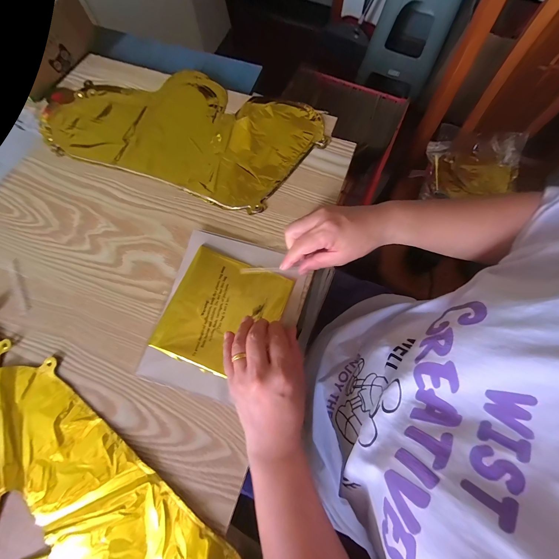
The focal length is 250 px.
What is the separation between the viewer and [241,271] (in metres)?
0.325

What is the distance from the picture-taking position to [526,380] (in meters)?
0.154

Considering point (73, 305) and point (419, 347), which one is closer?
point (419, 347)

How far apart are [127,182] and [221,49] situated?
203.5cm

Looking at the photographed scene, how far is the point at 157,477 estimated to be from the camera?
0.869ft

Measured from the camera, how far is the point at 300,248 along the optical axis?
0.287 meters

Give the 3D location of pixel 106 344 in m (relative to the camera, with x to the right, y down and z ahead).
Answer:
(-0.214, 0.081, 0.309)

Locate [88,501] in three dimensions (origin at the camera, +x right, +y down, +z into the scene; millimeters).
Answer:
(-197, 228, 257)

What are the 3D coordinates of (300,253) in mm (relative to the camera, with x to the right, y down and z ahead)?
(24, -30, 290)

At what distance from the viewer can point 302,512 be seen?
0.221 m

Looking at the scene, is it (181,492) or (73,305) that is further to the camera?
(73,305)

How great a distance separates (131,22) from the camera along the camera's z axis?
44.50 inches

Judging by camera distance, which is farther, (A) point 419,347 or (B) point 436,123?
(B) point 436,123

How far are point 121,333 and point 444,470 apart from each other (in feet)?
1.122

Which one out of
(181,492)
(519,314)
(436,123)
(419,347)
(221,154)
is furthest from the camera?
(436,123)

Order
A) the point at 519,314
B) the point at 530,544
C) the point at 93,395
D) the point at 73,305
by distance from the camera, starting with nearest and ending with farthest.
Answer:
the point at 530,544
the point at 519,314
the point at 93,395
the point at 73,305

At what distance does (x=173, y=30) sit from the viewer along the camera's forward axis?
1.181 meters

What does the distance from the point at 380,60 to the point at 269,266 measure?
5.609 feet

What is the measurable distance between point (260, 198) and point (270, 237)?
0.061 m

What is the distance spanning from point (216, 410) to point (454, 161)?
84.1cm

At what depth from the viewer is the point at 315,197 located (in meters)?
0.364

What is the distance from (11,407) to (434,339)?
45.3 centimetres

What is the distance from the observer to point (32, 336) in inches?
12.32
